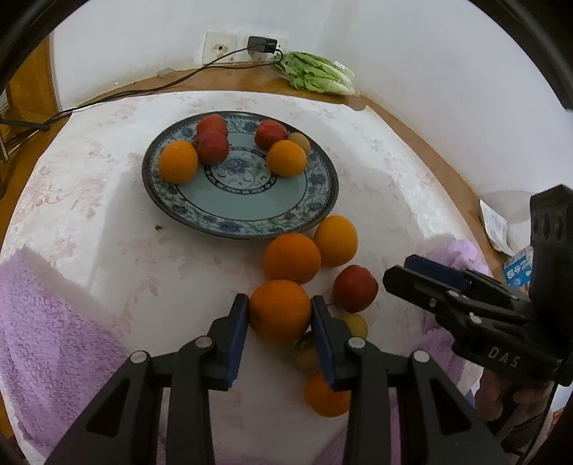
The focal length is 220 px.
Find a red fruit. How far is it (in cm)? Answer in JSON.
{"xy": [355, 289], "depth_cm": 12.9}
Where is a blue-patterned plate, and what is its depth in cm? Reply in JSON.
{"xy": [251, 200], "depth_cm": 17.3}
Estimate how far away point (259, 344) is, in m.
0.12
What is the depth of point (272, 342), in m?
0.11
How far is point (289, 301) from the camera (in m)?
0.11
